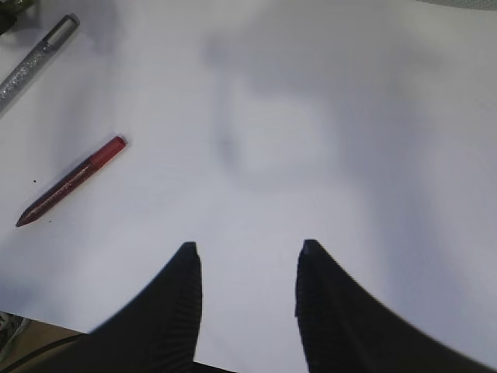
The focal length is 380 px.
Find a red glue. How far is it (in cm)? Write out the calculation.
Position in the image: (71, 180)
Endpoints: (17, 226), (123, 138)
Apparent size = sqrt((123 - 17)^2 + (226 - 138)^2) = 138 px
Physical size: about 13.2 cm
Depth = focal length * physical size / apparent size = 380 * 13.2 / 138 = 36.3 cm
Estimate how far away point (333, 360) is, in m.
0.080
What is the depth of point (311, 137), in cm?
33.1
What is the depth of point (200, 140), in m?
0.345
